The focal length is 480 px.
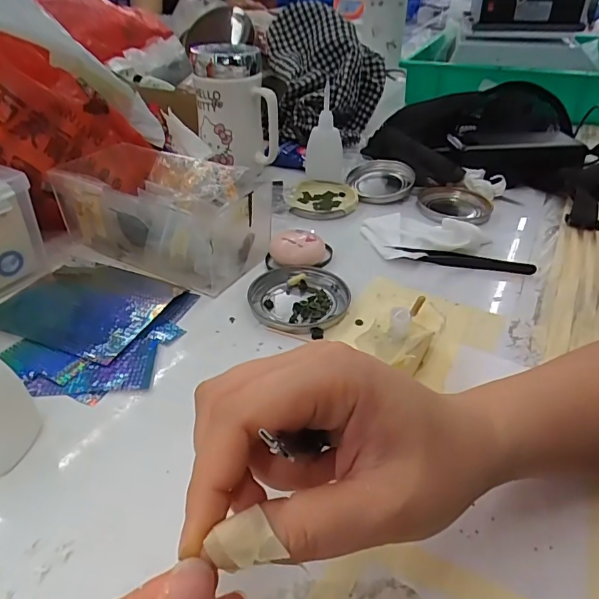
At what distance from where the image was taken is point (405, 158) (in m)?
0.557

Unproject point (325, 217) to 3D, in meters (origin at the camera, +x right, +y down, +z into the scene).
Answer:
(0.027, -0.086, 0.499)

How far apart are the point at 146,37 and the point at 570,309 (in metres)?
0.735

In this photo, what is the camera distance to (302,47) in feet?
2.261

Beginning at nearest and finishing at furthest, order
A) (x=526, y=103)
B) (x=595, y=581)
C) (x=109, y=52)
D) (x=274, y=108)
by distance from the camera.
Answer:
(x=595, y=581) < (x=274, y=108) < (x=526, y=103) < (x=109, y=52)

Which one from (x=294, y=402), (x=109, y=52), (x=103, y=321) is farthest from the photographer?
(x=109, y=52)

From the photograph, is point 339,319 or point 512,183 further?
point 512,183

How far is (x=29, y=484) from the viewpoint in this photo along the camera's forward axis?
25.0 centimetres

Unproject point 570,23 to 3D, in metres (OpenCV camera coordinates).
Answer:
(0.491, -0.500, 0.861)

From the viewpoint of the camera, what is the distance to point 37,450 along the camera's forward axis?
10.52 inches

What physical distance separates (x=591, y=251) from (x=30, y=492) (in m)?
0.478

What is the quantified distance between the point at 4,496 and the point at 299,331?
200 millimetres

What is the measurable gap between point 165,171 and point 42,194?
107mm

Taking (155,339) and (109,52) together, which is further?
(109,52)

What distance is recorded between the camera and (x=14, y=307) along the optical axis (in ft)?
1.186

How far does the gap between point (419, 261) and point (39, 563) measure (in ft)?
1.140

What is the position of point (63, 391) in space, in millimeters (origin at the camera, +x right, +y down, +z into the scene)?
(-150, 58, 302)

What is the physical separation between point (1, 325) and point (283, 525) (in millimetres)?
296

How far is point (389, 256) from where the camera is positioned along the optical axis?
0.434m

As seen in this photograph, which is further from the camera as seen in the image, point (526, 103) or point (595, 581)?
point (526, 103)

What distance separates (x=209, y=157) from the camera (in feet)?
1.680

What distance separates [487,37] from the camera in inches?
34.41

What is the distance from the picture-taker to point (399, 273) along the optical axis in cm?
42.8
